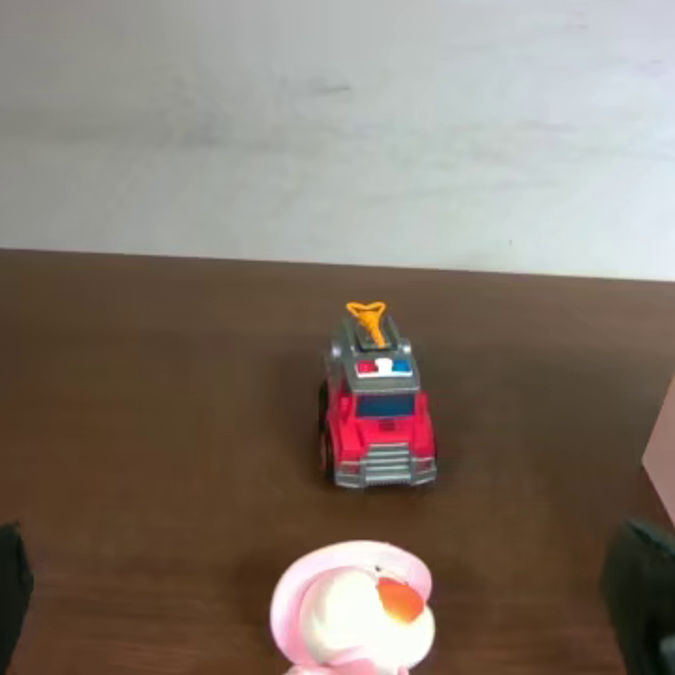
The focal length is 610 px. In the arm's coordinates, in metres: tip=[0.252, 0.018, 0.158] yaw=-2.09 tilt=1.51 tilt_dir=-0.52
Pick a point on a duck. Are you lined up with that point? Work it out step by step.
Duck: at (357, 610)
Where the gripper would land if lowered straight down: below the image
Error right in the image ≈ 0.018 m
Error up in the image ≈ 0.082 m
Image right, in the arm's axes = (cos(yaw), sin(yaw)) = (cos(-2.09), sin(-2.09)) = (-0.496, -0.868)
Image up, in the arm's axes = (-sin(yaw), cos(yaw)) = (0.868, -0.496)
Move = error right × image right + error up × image up = 0.018 × (-0.496, -0.868) + 0.082 × (0.868, -0.496) = (0.062, -0.056) m
Target = tip + move = (0.252, 0.018) + (0.062, -0.056) = (0.314, -0.038) m
Length of the move = √(0.062² + (-0.056)²) = 0.084 m
Lined up (within 0.02 m)? 0.084 ≥ 0.02, so no
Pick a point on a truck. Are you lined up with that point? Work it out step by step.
Truck: at (374, 405)
Where the gripper would land if lowered straight down: below the image
Error right in the image ≈ 0.033 m
Error up in the image ≈ 0.204 m
Image right, in the arm's axes = (cos(yaw), sin(yaw)) = (cos(-2.09), sin(-2.09)) = (-0.496, -0.868)
Image up, in the arm's axes = (-sin(yaw), cos(yaw)) = (0.868, -0.496)
Move = error right × image right + error up × image up = 0.033 × (-0.496, -0.868) + 0.204 × (0.868, -0.496) = (0.161, -0.130) m
Target = tip + move = (0.252, 0.018) + (0.161, -0.130) = (0.413, -0.112) m
Length of the move = √(0.161² + (-0.130)²) = 0.207 m
Lined up (within 0.02 m)? 0.207 ≥ 0.02, so no
